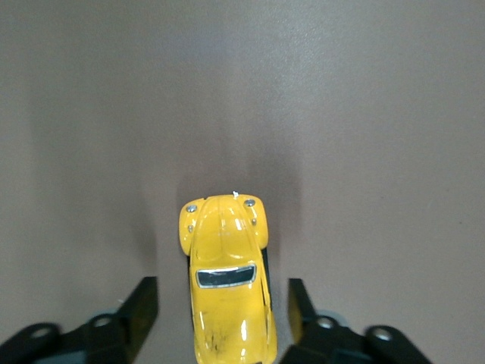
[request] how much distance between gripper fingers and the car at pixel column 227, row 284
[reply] Looks like 1.1 in.
